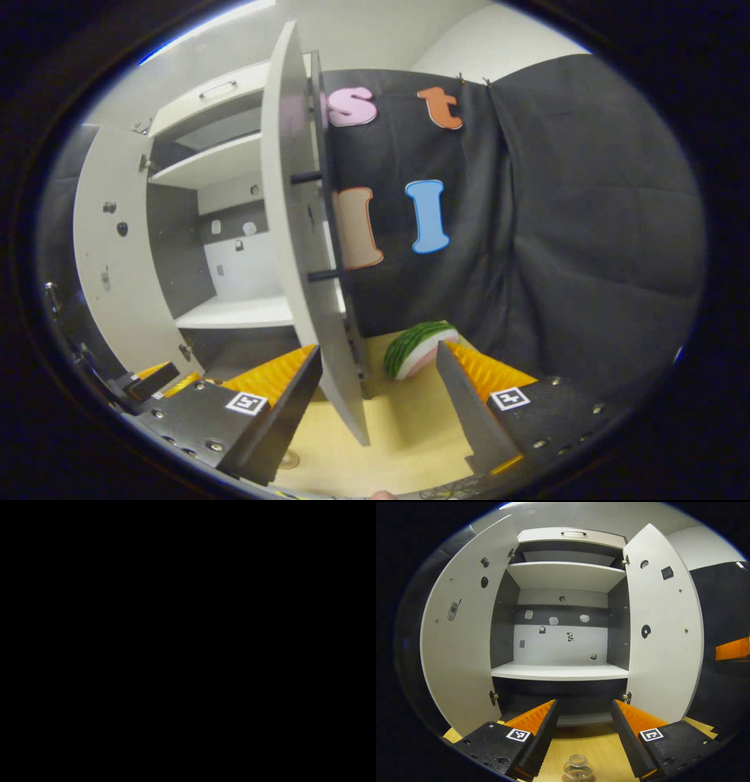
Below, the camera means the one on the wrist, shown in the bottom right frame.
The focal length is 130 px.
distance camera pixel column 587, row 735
44.0 cm
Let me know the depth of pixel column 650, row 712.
23.6 cm
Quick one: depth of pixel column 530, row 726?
8.4 cm
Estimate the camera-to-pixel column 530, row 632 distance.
66.4 cm
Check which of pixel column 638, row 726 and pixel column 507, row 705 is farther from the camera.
pixel column 507, row 705
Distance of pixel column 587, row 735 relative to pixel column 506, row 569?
90.1 cm
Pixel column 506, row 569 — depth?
42.1 cm
